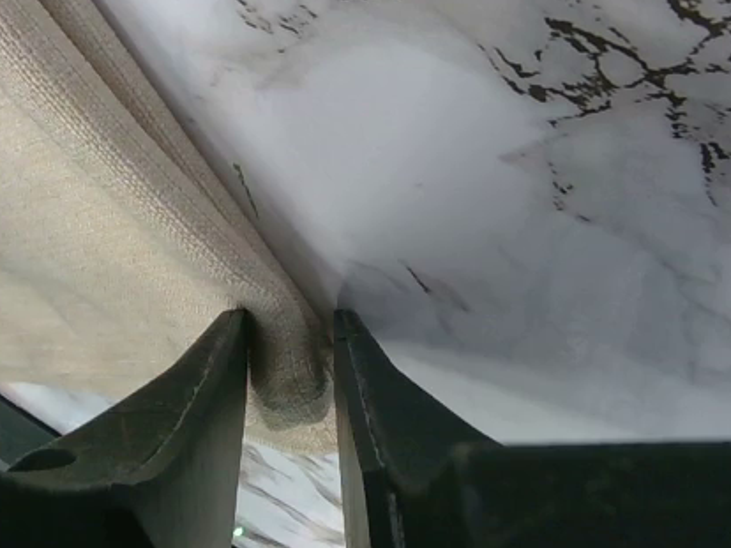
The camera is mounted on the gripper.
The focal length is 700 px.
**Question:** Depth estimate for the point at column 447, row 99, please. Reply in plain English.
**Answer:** The distance from the camera to the point at column 447, row 99 comes out to 4 in.

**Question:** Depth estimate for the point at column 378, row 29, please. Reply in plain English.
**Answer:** The distance from the camera to the point at column 378, row 29 comes out to 4 in.

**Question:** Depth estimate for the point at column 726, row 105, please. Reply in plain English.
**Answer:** The distance from the camera to the point at column 726, row 105 comes out to 3 in.

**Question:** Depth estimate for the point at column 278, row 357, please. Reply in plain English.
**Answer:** The distance from the camera to the point at column 278, row 357 comes out to 6 in.

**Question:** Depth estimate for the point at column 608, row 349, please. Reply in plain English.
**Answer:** The distance from the camera to the point at column 608, row 349 comes out to 5 in.

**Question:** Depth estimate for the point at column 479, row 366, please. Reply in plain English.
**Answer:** The distance from the camera to the point at column 479, row 366 comes out to 6 in.

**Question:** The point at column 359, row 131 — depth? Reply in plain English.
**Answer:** The distance from the camera to the point at column 359, row 131 comes out to 4 in.

